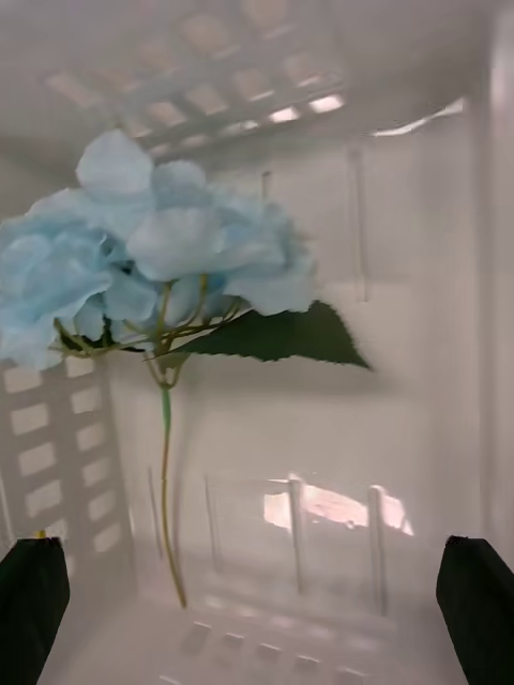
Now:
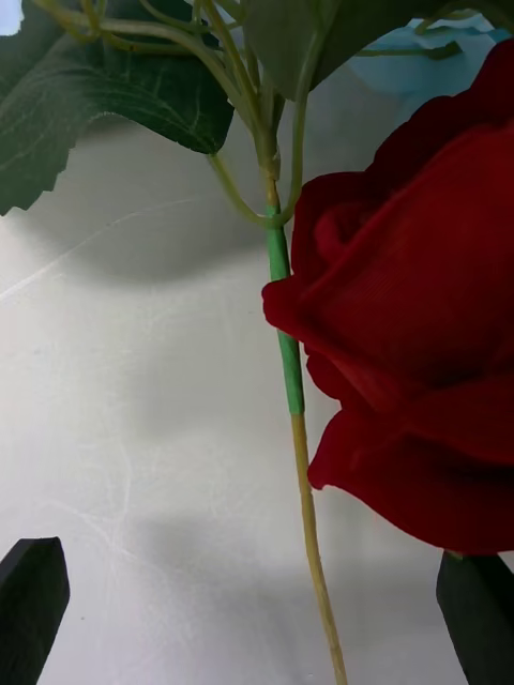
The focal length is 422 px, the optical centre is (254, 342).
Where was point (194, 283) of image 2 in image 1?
out of view
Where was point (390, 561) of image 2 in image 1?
out of view
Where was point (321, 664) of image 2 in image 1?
out of view
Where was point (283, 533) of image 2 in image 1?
out of view
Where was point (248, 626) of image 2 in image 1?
out of view
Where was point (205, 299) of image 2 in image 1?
out of view
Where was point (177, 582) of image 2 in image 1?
out of view
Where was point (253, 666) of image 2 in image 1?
out of view
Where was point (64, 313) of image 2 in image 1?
out of view
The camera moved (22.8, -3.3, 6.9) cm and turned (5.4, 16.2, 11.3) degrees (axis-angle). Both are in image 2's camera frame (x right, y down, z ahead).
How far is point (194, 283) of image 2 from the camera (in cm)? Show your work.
In image 1: out of view, so can't triangulate
Estimated depth: about 13.0 cm
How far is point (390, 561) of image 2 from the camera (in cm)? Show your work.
In image 1: out of view, so can't triangulate
Estimated depth: about 13.2 cm
